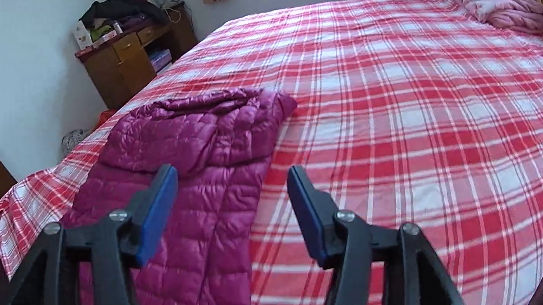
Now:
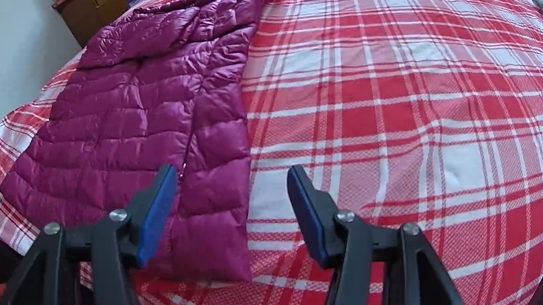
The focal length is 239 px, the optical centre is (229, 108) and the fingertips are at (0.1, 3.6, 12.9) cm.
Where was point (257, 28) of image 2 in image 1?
[271, 161]
